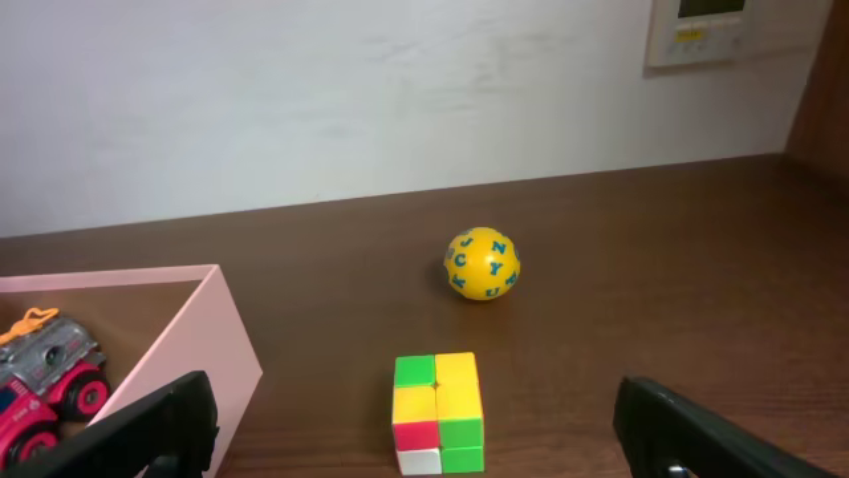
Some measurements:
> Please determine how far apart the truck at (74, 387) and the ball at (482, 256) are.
301 millimetres
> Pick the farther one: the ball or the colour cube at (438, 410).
The ball
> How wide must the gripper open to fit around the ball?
63 millimetres
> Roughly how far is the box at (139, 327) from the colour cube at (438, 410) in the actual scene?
223 millimetres
